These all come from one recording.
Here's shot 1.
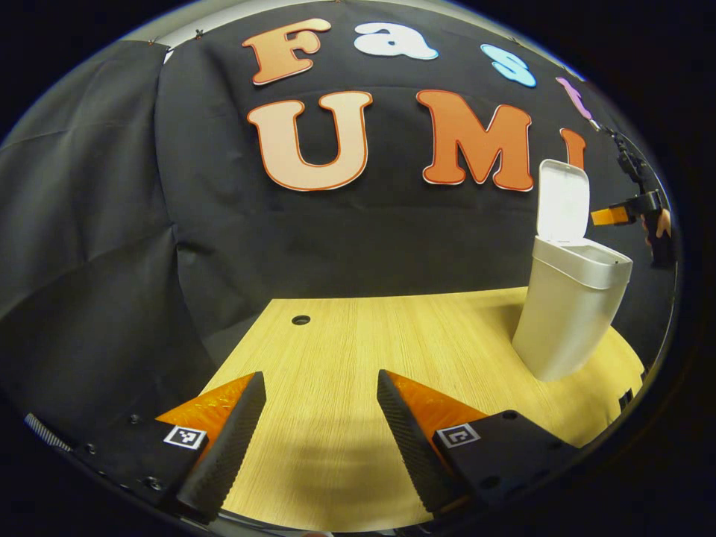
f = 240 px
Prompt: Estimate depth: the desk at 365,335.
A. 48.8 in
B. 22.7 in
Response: B. 22.7 in

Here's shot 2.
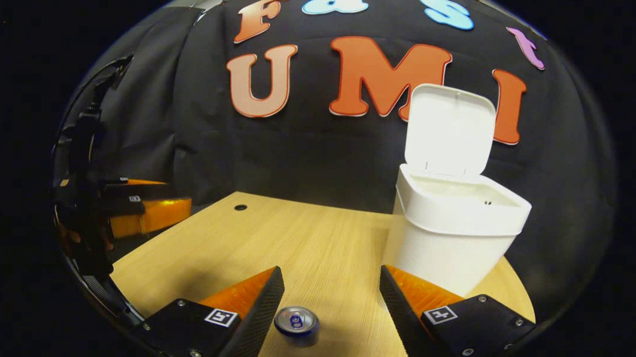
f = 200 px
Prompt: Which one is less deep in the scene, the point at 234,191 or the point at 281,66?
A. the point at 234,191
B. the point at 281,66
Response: B. the point at 281,66

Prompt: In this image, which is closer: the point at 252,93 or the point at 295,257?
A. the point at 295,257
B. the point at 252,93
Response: A. the point at 295,257

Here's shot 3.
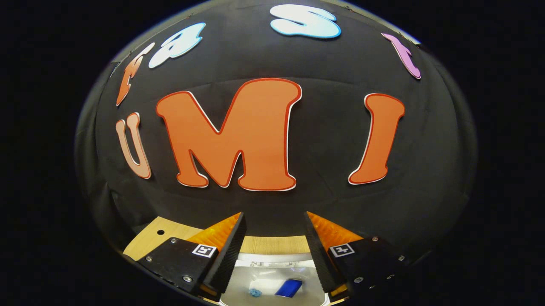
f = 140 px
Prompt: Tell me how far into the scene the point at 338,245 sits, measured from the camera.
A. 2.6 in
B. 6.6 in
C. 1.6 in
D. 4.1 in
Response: A. 2.6 in

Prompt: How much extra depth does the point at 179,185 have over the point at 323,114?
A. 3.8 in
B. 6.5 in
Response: A. 3.8 in

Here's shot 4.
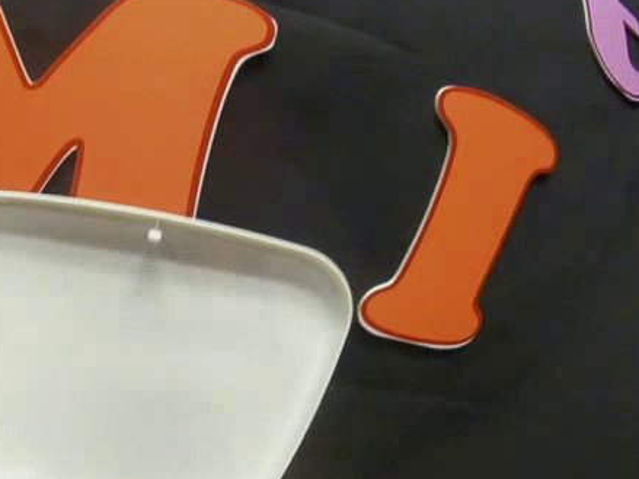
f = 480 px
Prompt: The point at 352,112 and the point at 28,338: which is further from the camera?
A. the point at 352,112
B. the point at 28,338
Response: A. the point at 352,112

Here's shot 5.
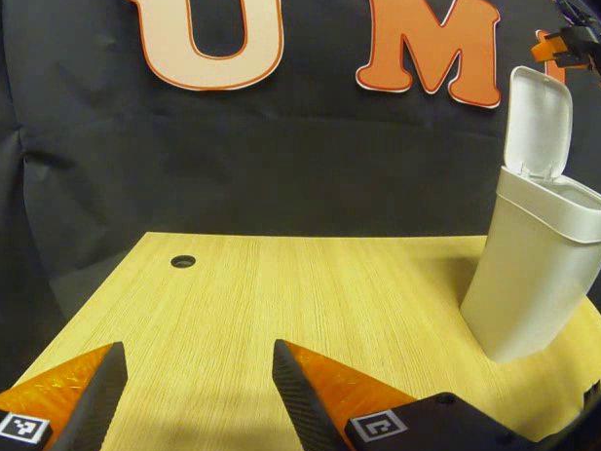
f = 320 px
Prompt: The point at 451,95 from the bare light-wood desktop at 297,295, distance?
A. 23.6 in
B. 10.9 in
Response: A. 23.6 in

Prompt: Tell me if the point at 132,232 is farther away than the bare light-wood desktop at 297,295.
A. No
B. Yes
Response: B. Yes

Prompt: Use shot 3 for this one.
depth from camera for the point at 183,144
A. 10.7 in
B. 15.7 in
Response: A. 10.7 in

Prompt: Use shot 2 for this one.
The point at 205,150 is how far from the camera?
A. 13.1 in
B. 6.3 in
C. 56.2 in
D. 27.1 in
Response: D. 27.1 in

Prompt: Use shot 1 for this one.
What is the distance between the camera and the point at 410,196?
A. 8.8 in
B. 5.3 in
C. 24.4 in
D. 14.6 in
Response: C. 24.4 in

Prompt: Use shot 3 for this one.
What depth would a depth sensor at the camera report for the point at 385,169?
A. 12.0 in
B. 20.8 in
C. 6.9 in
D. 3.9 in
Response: A. 12.0 in

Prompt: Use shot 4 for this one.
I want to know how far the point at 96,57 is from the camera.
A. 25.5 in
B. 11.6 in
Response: B. 11.6 in

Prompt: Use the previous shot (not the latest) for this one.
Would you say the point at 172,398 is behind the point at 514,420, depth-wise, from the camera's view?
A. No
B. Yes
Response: A. No

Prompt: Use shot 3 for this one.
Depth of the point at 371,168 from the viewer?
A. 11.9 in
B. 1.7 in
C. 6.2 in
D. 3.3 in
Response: A. 11.9 in

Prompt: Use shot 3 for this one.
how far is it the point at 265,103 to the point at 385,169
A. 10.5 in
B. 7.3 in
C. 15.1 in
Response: C. 15.1 in

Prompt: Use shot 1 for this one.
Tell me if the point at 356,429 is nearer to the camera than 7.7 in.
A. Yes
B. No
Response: B. No

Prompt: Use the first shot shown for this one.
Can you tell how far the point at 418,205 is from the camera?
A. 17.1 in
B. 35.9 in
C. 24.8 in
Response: C. 24.8 in

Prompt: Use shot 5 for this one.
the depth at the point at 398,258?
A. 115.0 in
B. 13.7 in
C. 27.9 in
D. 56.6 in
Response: C. 27.9 in

